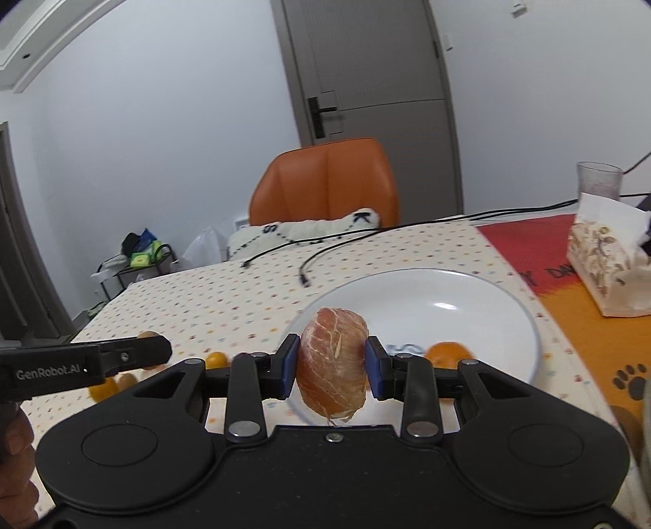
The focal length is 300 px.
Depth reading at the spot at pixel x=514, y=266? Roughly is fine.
35 centimetres.
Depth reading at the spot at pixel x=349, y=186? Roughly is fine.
86 centimetres.
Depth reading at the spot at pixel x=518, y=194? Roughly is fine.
105 centimetres.
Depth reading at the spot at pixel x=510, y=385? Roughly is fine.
7 centimetres.
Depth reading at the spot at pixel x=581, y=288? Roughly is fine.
27 centimetres.
